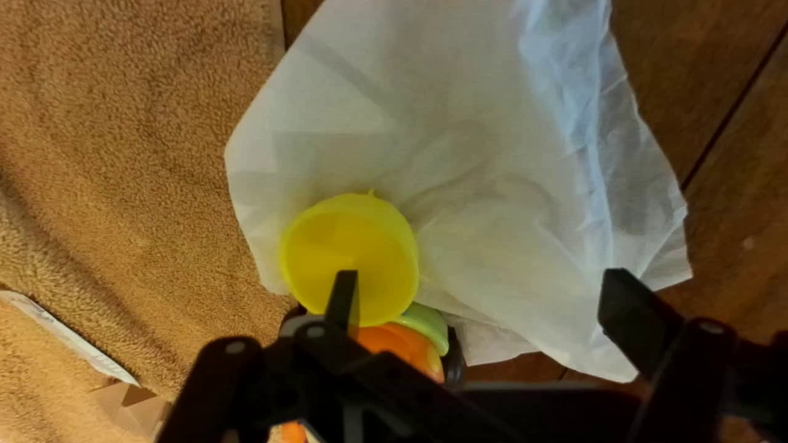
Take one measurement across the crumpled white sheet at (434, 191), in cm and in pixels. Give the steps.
Physical span: about 18.9 cm
Opposite edges: (230, 191), (680, 191)
Apparent span = 680 - 230 = 450 px
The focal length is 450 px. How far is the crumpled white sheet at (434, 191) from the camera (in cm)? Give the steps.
Distance = focal length * physical span / apparent span = 450 * 18.9 / 450 = 18.9 cm
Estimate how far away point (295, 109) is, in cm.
18.1
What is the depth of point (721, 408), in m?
0.082
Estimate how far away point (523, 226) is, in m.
0.186
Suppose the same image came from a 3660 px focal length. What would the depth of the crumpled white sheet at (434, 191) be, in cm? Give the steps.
Distance = focal length * physical span / apparent span = 3660 * 18.9 / 450 = 153.7 cm
